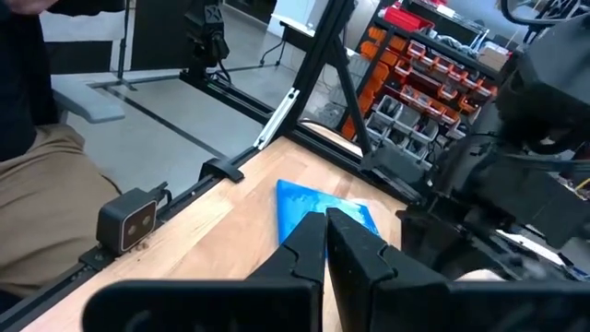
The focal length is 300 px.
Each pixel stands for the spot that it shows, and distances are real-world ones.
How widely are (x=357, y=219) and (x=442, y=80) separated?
1865 millimetres

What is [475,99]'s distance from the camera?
1.917 meters

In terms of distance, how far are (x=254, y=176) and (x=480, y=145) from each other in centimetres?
33.6

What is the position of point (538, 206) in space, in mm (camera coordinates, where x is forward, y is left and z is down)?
(193, -159, 25)

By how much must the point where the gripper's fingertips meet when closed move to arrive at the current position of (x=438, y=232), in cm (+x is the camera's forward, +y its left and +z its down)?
(12.1, -10.0, 3.2)

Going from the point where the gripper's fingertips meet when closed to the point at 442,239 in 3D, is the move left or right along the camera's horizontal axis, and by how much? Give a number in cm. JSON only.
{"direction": "right", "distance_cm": 10.3}

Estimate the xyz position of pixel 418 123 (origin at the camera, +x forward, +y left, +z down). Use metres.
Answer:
(2.120, -0.875, -0.322)

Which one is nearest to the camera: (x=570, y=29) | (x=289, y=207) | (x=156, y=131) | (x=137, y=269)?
(x=570, y=29)

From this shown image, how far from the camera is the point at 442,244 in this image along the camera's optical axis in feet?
0.763

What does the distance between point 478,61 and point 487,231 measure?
2031 mm

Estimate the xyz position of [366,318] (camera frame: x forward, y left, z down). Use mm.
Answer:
(65, -15, 33)

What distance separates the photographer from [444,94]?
1.983m

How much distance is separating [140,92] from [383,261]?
2.662 meters

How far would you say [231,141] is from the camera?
226.3 cm

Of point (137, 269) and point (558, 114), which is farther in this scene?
point (137, 269)

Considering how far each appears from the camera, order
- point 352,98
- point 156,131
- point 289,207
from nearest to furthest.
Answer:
point 289,207
point 352,98
point 156,131

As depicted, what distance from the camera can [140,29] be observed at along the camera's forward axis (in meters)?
2.325

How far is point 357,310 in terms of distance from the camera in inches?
2.79

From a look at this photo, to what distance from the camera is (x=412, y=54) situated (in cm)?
206.4

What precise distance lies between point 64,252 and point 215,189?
197 millimetres

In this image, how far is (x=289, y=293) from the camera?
35 mm

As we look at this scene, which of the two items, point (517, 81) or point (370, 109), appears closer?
point (517, 81)

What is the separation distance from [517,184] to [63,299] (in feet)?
1.173

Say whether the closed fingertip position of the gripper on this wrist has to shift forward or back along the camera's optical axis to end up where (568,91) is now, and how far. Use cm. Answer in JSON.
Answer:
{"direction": "forward", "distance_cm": 6.8}

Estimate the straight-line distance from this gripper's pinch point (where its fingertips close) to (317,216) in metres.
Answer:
0.014

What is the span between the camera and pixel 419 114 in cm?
210.6

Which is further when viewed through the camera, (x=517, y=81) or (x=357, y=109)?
(x=357, y=109)
